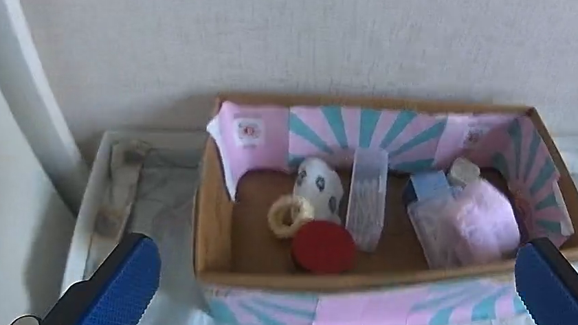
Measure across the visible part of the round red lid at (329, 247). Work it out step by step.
True size ~ 5.5 cm
Endpoints: (291, 247), (356, 247)
Size in pixels = 356 - 291 = 65 px
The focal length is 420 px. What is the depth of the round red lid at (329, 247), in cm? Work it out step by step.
Distance from the camera = focal length * true size / size in pixels = 420 * 5.5 / 65 = 35.5 cm
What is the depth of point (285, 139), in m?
0.398
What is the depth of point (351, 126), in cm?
39.3
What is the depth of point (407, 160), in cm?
42.5
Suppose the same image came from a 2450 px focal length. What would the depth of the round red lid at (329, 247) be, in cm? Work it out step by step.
Distance from the camera = focal length * true size / size in pixels = 2450 * 5.5 / 65 = 207.3 cm
